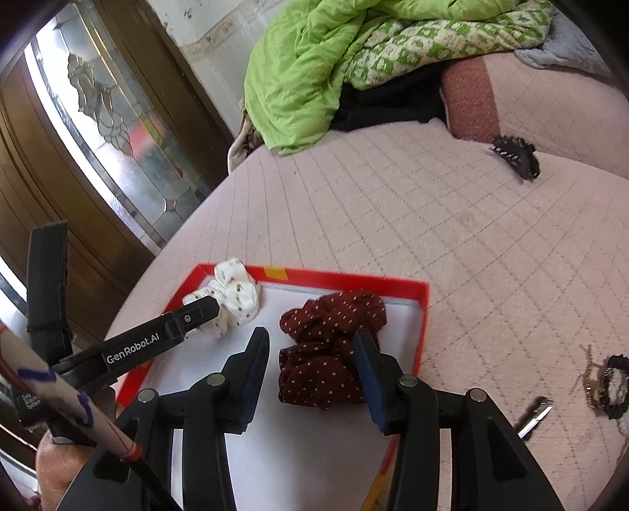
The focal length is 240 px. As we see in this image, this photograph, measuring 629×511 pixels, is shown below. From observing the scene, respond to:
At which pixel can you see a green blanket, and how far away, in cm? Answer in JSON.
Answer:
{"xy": [311, 67], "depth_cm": 35.9}

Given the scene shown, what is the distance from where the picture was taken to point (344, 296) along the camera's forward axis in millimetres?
172

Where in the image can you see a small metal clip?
[535,415]

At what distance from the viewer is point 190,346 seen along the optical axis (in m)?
0.226

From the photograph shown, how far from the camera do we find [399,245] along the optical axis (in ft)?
0.733

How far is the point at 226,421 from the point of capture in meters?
0.064

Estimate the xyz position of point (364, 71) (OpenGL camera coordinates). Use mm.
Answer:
(111, 413, -360)

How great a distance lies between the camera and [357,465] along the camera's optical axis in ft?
0.366

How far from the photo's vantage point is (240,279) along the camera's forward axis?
0.221 metres

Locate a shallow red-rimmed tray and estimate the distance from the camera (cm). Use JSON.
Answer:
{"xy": [346, 277], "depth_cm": 18.3}

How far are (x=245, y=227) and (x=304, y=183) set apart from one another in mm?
120

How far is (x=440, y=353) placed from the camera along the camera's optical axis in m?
0.146

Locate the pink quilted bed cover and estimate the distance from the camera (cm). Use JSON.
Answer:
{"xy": [452, 236], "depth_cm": 20.5}

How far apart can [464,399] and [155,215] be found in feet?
3.117

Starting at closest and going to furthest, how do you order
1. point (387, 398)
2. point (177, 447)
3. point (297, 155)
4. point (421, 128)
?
point (387, 398), point (177, 447), point (421, 128), point (297, 155)

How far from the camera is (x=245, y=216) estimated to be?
15.18 inches

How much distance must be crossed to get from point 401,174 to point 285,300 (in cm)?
23.2

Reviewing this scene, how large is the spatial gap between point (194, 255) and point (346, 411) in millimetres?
342

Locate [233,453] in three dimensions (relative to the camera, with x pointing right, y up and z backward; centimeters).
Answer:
(-5.8, -13.7, -13.7)

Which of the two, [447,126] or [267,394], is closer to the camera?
[267,394]

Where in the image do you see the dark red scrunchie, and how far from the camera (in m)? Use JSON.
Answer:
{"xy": [326, 354], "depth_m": 0.142}

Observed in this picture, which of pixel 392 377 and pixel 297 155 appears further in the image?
pixel 297 155
